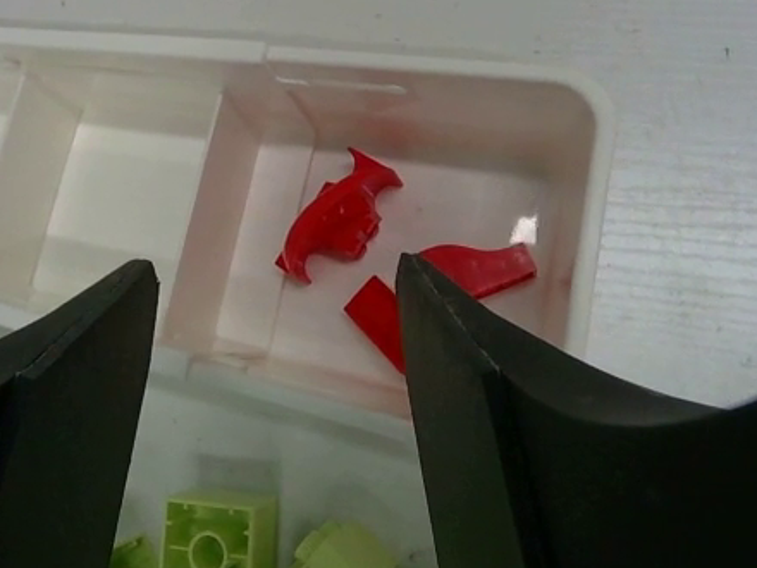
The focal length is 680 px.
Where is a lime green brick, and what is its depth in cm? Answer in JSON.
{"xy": [133, 567], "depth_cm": 23.6}
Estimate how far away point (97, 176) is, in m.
0.280
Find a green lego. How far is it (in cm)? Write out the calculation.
Position in the image: (221, 532)
Edges: (164, 542), (276, 542)
Span in pixels = 276 − 164 = 112 px
Actual span ≈ 3.5 cm
Depth = focal length × actual span ÷ span in pixels = 680 × 3.5 ÷ 112 = 21.2 cm
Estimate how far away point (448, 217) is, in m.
0.230
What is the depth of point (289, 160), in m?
0.253
